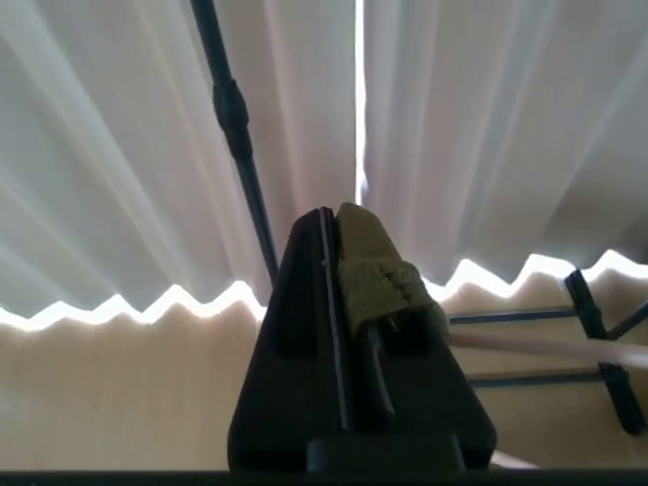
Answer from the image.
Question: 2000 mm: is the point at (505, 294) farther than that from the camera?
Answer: nope

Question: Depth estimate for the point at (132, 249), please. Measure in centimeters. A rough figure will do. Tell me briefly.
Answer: From the viewpoint of this photo, the point at (132, 249) is 103 cm away.

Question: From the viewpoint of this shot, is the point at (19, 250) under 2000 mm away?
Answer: yep

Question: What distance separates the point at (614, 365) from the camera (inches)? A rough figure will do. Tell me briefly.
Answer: The z-distance from the camera to the point at (614, 365) is 41 in.

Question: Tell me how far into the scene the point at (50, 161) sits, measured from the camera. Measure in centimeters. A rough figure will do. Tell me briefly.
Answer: The z-distance from the camera to the point at (50, 161) is 76 cm.

